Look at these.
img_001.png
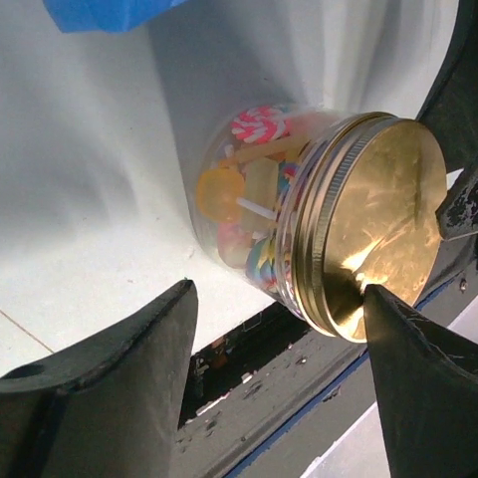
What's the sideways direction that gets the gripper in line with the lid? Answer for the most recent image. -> Right
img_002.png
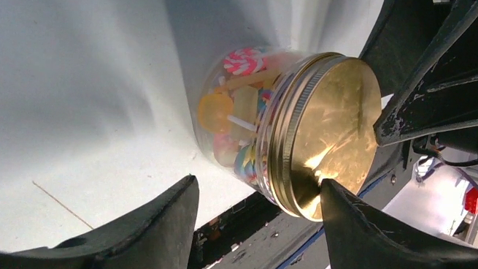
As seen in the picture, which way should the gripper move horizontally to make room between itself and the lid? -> Left
